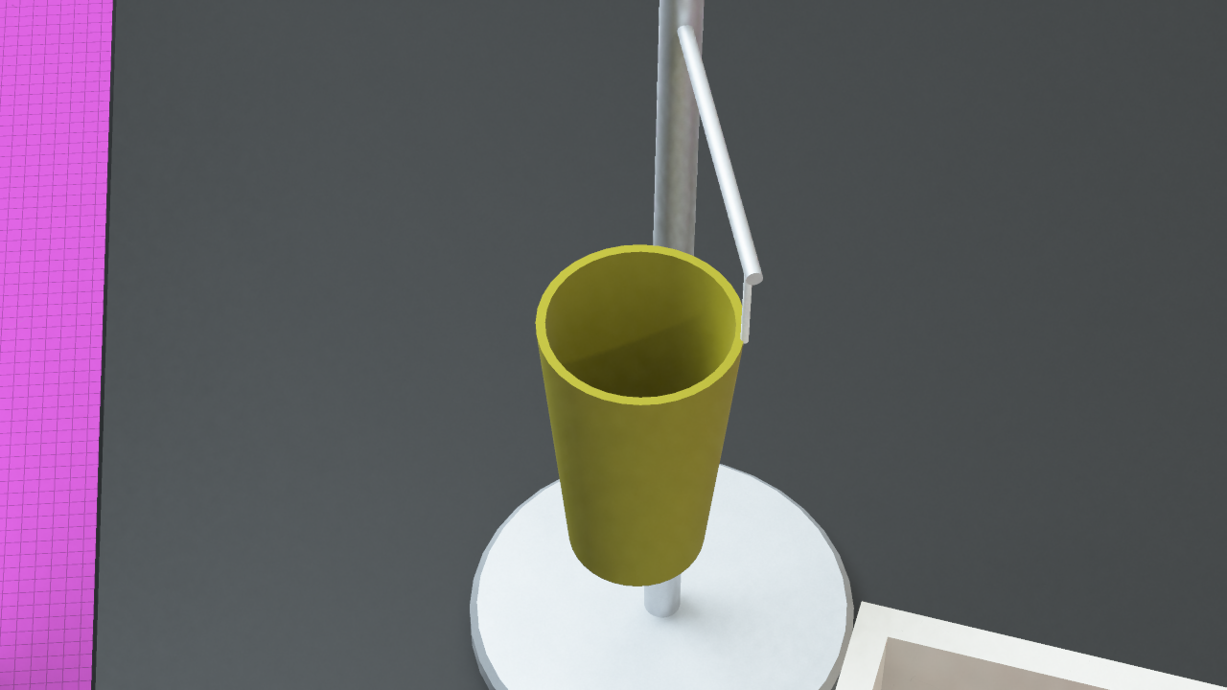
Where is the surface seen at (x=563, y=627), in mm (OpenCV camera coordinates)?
(-20, 112, 1328)

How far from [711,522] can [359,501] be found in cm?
14.6

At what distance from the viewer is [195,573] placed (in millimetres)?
1360

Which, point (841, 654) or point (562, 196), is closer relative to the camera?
point (841, 654)

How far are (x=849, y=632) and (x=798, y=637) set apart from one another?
21 mm

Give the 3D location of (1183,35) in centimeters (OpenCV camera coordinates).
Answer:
(26.5, -14.4, 156.2)

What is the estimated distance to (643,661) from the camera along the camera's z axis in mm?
1317

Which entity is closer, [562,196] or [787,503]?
[787,503]

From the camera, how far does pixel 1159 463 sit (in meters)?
1.400

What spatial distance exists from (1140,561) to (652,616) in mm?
203

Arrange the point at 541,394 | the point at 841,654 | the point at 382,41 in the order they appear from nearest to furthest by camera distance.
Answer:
the point at 841,654 < the point at 541,394 < the point at 382,41

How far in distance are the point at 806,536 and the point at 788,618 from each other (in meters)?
0.042

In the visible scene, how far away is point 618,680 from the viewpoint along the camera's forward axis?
1.311 metres

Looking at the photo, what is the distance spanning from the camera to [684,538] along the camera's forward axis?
1.099m

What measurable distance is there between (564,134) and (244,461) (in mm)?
229

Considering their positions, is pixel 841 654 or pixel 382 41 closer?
pixel 841 654

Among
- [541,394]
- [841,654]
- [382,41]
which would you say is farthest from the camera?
[382,41]

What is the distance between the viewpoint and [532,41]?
155.6 cm

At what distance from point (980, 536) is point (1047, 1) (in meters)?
0.317

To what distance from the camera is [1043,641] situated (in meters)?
1.342

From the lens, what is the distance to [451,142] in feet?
4.970

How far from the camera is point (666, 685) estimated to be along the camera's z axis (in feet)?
4.299

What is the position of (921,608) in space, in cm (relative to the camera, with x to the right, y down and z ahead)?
(12.4, 10.6, 135.2)
